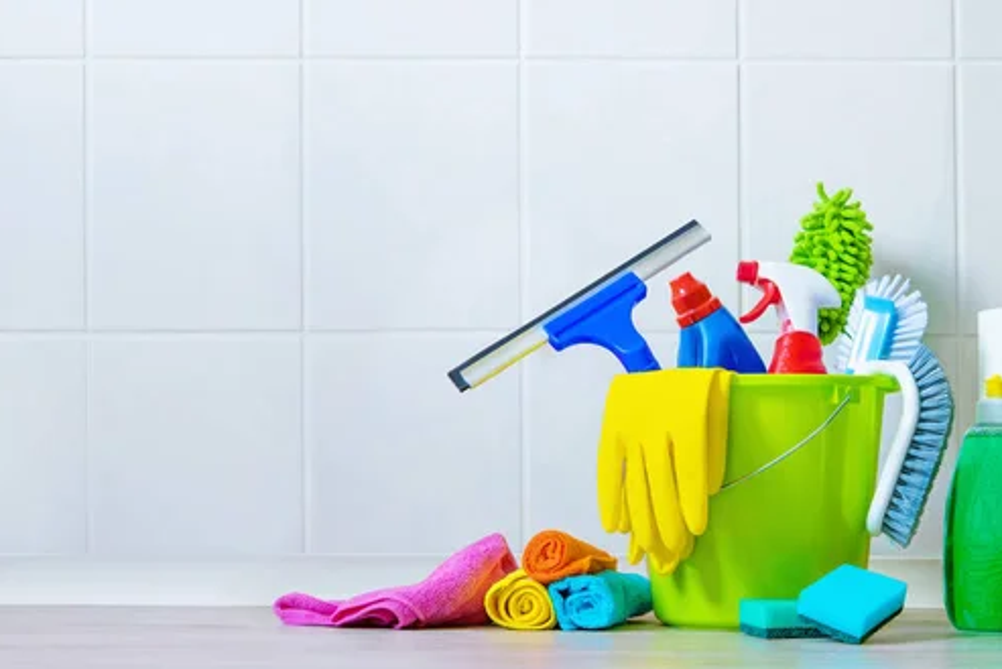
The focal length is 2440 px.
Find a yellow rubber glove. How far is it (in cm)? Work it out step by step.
Position in the image: (661, 458)
Opposite edges: (651, 566), (677, 369)
Span in the image = √((677 − 651)² + (566 − 369)²) = 199 px
Physical span ≈ 15.7 cm
Distance = focal length × physical span ÷ span in the image = 2440 × 15.7 ÷ 199 = 192.5 cm
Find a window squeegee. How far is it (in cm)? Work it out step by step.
Position in the image: (590, 316)
Opposite edges: (458, 389), (708, 240)
Span in the image = √((708 − 458)² + (389 − 240)²) = 291 px
Physical span ≈ 23.8 cm
Distance = focal length × physical span ÷ span in the image = 2440 × 23.8 ÷ 291 = 199.6 cm
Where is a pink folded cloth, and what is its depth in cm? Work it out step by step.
Position in the image: (417, 598)
Opposite edges: (285, 623), (517, 568)
Span in the image = √((517 − 285)² + (623 − 568)²) = 238 px
Physical span ≈ 19.4 cm
Distance = focal length × physical span ÷ span in the image = 2440 × 19.4 ÷ 238 = 198.9 cm
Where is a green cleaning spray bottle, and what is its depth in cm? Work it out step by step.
Position in the image: (996, 525)
Opposite edges: (994, 631), (996, 377)
Span in the image = √((996 − 994)² + (631 − 377)²) = 254 px
Physical span ≈ 20.1 cm
Distance = focal length × physical span ÷ span in the image = 2440 × 20.1 ÷ 254 = 193.1 cm
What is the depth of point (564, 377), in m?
2.25
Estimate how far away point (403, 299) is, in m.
2.25
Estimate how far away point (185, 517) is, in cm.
224.0
